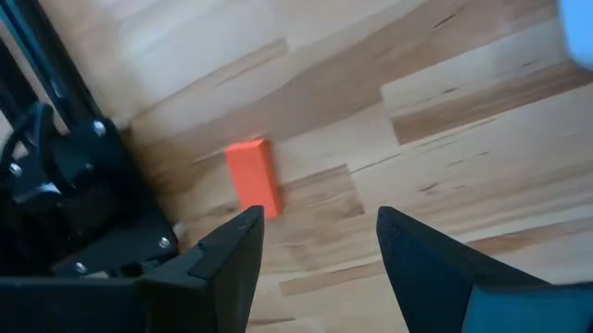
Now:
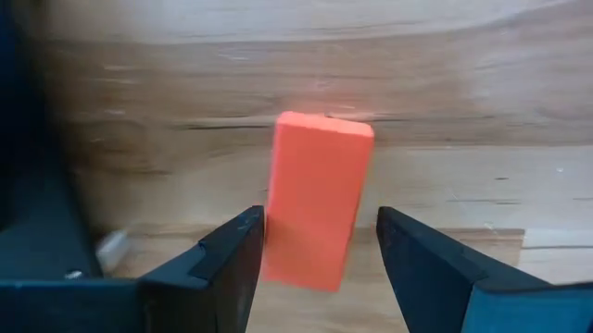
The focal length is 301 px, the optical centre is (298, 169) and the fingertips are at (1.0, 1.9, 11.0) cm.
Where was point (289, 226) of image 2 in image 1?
[247, 199]
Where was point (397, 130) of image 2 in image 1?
[274, 136]
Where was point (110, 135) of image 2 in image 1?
[163, 178]
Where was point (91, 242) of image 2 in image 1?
[168, 226]
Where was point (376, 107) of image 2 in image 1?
[261, 130]
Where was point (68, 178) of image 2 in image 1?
[152, 200]
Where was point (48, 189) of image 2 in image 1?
[145, 206]
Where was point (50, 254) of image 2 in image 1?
[154, 234]
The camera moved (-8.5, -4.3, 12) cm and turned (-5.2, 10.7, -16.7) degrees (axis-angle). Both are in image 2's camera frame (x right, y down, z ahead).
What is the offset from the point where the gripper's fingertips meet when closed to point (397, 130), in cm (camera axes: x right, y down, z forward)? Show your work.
Match in image 1: (274, 136)
Lens distortion: small
Without the rotation = (274, 136) rotated by (5.2, -10.7, 16.7) degrees = (231, 93)
Parallax in x = 231 - 397 = -166 px
Pixels from centre = 231 - 298 = -67 px
Depth = (focal length * move right - pixels from centre * move ahead) / parallax = (301 * (-8.5) - (-67) * 12) / (-166) = (-2558.5 - (-804)) / (-166) = -1754.5 / (-166) = 10.6 cm
Right of the camera = (x - centre x) * depth / focal length = (397 - 298) * 10.6 / 301 = 3.5 cm
Down from the camera = (y - centre y) * depth / focal length = (130 - 169) * 10.6 / 301 = -1.4 cm
Offset = (right, down, depth) - fingertips = (3.5, -1.4, 10.6) - (1.0, 1.9, 11.0) = (2.5, -3.3, -0.4) cm
Between the fingers? no
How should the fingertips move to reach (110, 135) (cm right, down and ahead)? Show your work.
Match in image 1: (163, 178)
Lens distortion: small
Without the rotation = (163, 178) rotated by (5.2, -10.7, 16.7) degrees = (96, 98)
Parallax in y = 98 - 135 = -37 px
Pixels from centre = 98 - 169 = -71 px
Depth = (focal length * move down - pixels from centre * move ahead) / parallax = (301 * (-4.3) - (-71) * 12) / (-37) = (-1294.3 - (-852)) / (-37) = -442.3 / (-37) = 12.0 cm
Right of the camera = (x - centre x) * depth / focal length = (110 - 298) * 12.0 / 301 = -7.5 cm
Down from the camera = (y - centre y) * depth / focal length = (135 - 169) * 12.0 / 301 = -1.4 cm
Offset = (right, down, depth) - fingertips = (-7.5, -1.4, 12.0) - (1.0, 1.9, 11.0) = (-8.5, -3.3, 1.0) cm
Between the fingers? no
